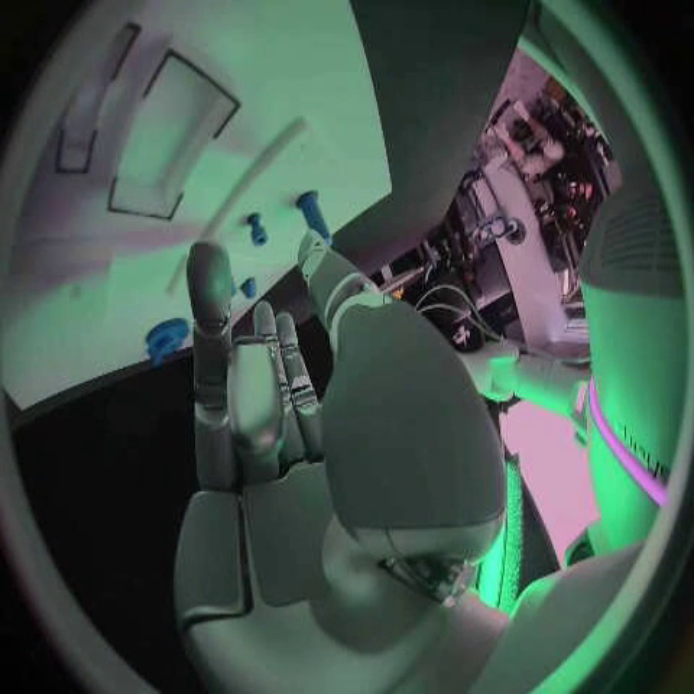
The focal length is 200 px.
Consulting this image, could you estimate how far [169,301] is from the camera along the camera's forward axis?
158mm

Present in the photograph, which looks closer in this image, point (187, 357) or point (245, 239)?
point (245, 239)

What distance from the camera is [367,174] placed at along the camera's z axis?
17.2 cm

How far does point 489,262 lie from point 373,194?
5.452 feet

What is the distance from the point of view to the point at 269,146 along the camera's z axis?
95 mm

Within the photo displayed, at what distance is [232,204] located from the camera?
0.12 meters

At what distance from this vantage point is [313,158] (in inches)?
4.74

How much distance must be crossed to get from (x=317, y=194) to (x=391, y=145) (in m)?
0.08

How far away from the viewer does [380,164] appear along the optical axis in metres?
0.17

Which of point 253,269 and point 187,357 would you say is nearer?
point 253,269

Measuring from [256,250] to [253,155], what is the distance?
97 millimetres

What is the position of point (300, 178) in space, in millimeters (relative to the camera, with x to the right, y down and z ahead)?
(-34, -107, 131)

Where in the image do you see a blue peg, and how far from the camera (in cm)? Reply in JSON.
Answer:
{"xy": [311, 216], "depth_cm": 14.8}

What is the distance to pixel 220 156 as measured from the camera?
0.08 metres

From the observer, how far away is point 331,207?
0.19 metres

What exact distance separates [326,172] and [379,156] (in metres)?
0.06

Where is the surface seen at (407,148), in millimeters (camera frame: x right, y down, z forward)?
(68, -167, 158)
